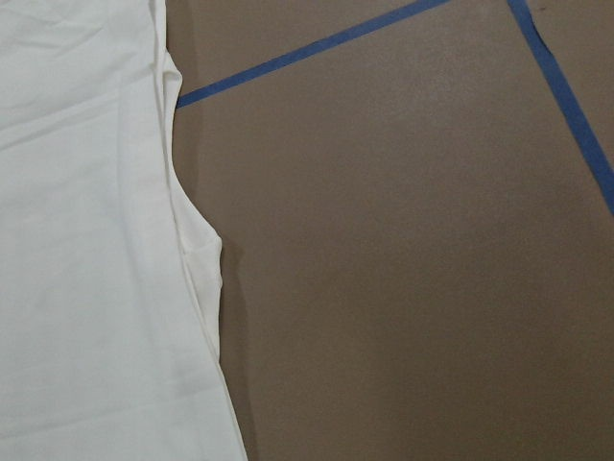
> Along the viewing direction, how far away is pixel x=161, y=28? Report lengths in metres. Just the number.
0.362
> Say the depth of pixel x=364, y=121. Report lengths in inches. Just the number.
11.3
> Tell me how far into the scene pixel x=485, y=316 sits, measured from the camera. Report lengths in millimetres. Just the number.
231
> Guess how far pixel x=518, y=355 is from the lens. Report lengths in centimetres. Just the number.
22.2
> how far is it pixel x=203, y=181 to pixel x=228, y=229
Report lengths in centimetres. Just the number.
4.2
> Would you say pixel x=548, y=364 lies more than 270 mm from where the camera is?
no
